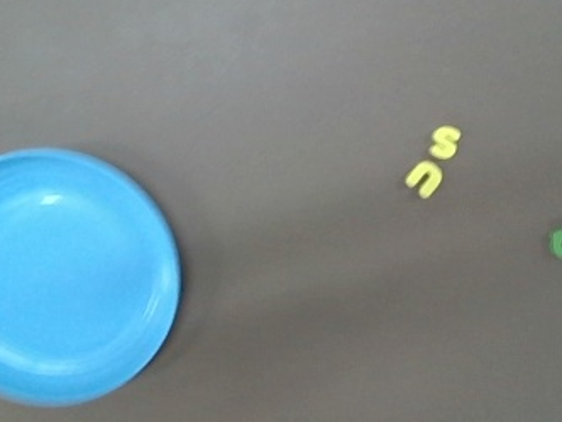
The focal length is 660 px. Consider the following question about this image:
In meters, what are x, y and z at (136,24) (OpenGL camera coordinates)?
(-0.109, 0.140, -0.492)

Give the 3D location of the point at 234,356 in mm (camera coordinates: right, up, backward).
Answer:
(-38, -119, -536)

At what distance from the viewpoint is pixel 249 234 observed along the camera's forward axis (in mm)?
522

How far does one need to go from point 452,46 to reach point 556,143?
0.379 feet

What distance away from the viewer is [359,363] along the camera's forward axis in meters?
0.544

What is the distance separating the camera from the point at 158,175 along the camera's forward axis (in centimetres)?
51.0

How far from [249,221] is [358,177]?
0.303ft

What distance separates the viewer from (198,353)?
533 mm

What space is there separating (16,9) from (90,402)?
313mm

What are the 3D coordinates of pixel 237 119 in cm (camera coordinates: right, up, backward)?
(-3.4, 7.1, -50.8)

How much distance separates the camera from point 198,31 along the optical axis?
0.496 m

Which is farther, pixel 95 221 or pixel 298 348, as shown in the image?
pixel 298 348

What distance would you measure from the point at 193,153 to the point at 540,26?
11.36 inches

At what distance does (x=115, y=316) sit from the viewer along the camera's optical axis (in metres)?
0.515

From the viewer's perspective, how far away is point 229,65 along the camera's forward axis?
501 millimetres

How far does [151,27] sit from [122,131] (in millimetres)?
81

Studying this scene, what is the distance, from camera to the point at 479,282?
542mm

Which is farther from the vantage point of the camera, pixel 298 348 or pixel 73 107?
pixel 298 348

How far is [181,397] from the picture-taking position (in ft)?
1.765

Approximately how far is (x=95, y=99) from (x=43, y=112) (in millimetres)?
41
